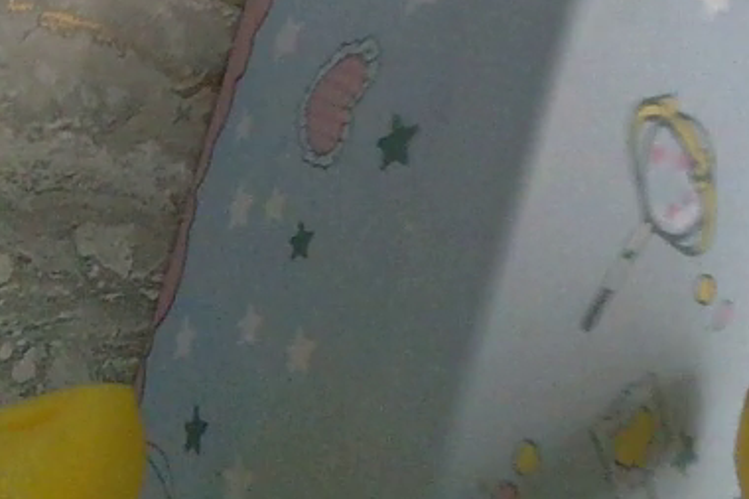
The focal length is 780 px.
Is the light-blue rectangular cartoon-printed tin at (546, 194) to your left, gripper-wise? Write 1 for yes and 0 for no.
0
